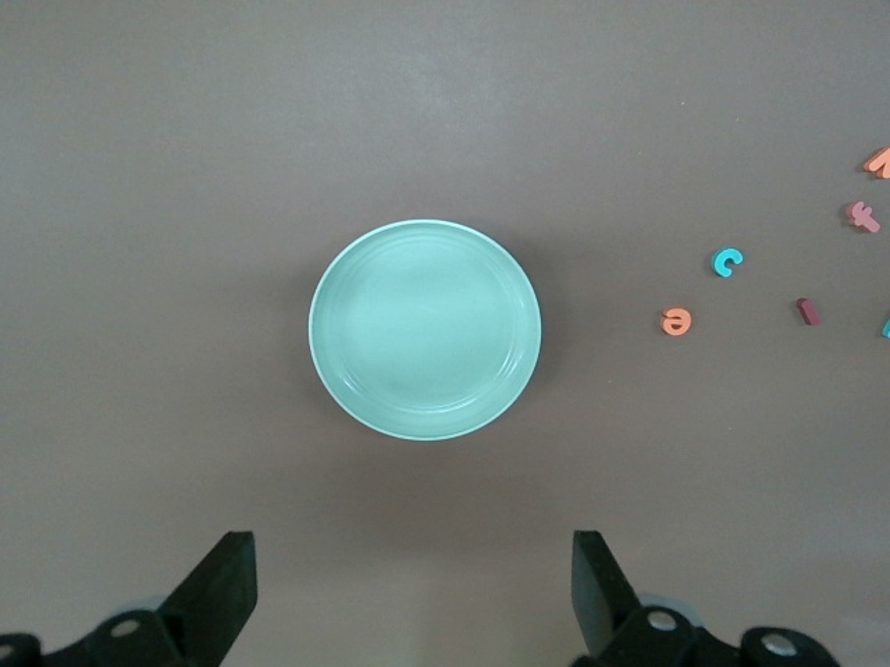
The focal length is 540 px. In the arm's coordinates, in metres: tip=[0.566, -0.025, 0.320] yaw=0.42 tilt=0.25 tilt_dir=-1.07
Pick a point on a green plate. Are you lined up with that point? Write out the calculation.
Green plate: pixel (424, 316)
Going straight down, the gripper lands at: (428, 288)
Error right in the picture: about -0.003 m
Error up in the picture: about -0.025 m
Picture right, in the arm's axes = (cos(yaw), sin(yaw)) = (cos(0.42), sin(0.42)) = (0.913, 0.408)
Picture up, in the arm's axes = (-sin(yaw), cos(yaw)) = (-0.408, 0.913)
Move = error right * picture right + error up * picture up = -0.003 * (0.913, 0.408) + (-0.025) * (-0.408, 0.913) = (0.007, -0.024) m
Goal = tip + move = (0.566, -0.025) + (0.007, -0.024) = (0.573, -0.049) m
Length of the move = sqrt(0.007^2 + (-0.024)^2) = 0.025 m
Lined up (within 0.02 m)? 0.025 >= 0.02, so no
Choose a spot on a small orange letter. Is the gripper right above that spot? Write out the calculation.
Small orange letter: pixel (677, 318)
Going straight down, the gripper lands at: (428, 288)
Error right in the picture: about 0.224 m
Error up in the picture: about -0.034 m
Picture right, in the arm's axes = (cos(yaw), sin(yaw)) = (cos(0.42), sin(0.42)) = (0.913, 0.408)
Picture up, in the arm's axes = (-sin(yaw), cos(yaw)) = (-0.408, 0.913)
Move = error right * picture right + error up * picture up = 0.224 * (0.913, 0.408) + (-0.034) * (-0.408, 0.913) = (0.218, 0.060) m
Goal = tip + move = (0.566, -0.025) + (0.218, 0.060) = (0.784, 0.035) m
Length of the move = sqrt(0.218^2 + 0.060^2) = 0.226 m
Lined up (within 0.02 m)? 0.226 >= 0.02, so no
